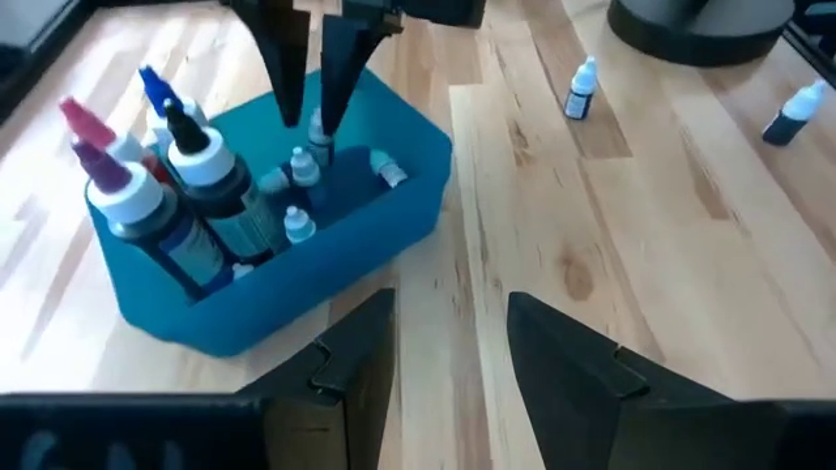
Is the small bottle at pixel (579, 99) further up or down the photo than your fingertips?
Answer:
Up.
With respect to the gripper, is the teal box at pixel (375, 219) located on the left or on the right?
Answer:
left
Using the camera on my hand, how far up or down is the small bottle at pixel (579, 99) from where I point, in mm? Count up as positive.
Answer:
45
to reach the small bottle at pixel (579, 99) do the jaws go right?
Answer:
Yes.
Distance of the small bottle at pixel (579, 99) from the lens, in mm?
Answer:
327
